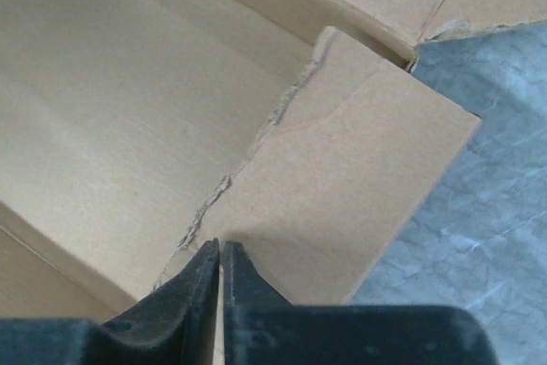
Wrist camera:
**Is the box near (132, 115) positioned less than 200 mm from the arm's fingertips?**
Yes

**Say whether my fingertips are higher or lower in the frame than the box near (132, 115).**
Lower

